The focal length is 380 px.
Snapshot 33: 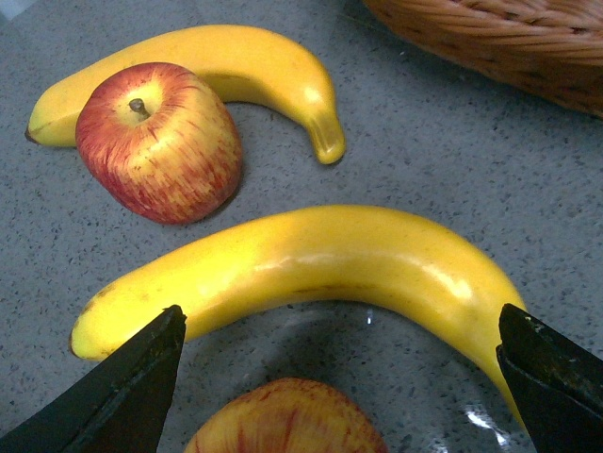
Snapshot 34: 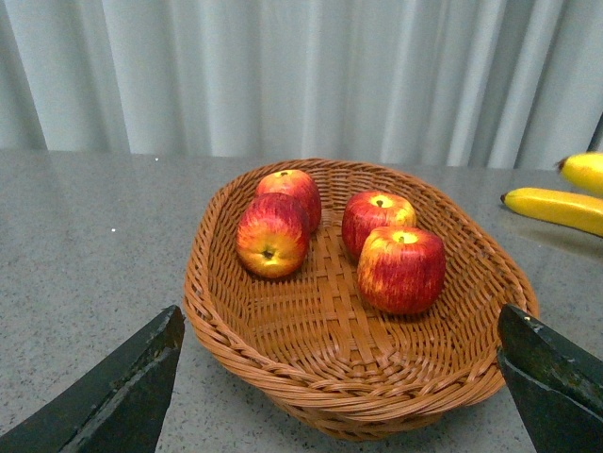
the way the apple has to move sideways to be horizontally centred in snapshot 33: right.
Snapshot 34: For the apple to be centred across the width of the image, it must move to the left.
